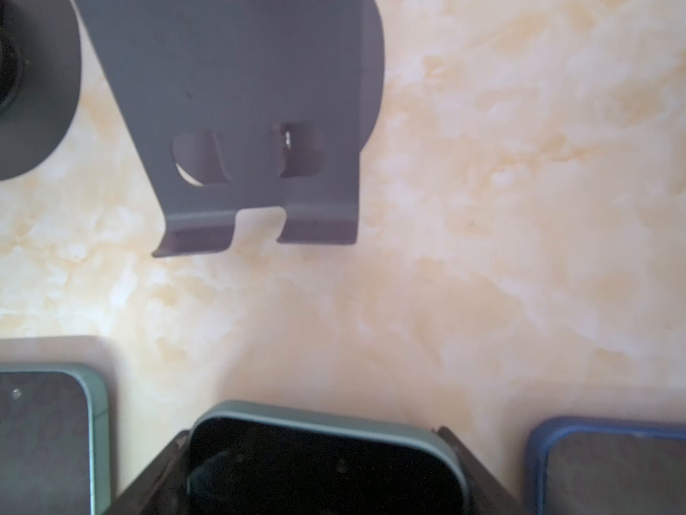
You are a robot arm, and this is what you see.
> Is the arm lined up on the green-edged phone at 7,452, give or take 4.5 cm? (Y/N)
N
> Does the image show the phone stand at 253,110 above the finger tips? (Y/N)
Y
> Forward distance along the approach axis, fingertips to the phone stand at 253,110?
2.2 cm
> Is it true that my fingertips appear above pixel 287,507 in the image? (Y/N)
Y
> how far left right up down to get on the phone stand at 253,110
left 1.3 cm / up 8.5 cm
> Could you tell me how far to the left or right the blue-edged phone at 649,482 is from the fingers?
right 9.0 cm
